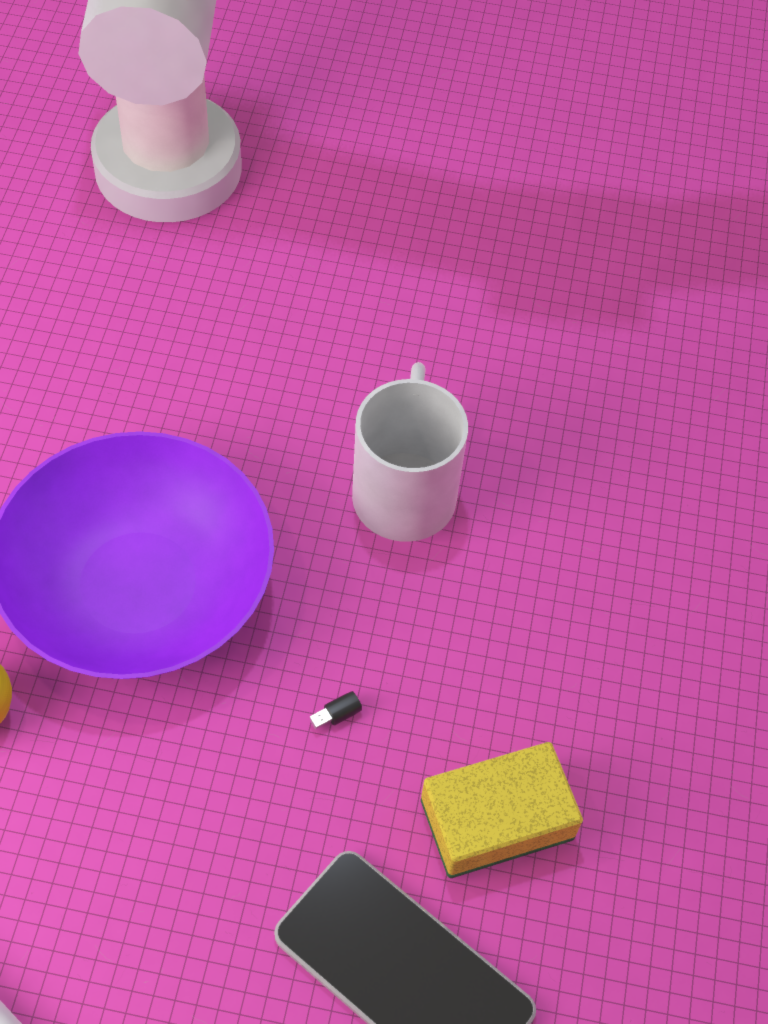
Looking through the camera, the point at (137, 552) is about 106 cm away.
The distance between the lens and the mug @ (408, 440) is 109 cm.
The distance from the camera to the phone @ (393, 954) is 91 cm.
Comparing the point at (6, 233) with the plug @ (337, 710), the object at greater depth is the point at (6, 233).
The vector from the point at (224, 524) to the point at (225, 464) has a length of 4 cm.
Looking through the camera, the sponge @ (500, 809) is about 94 cm away.
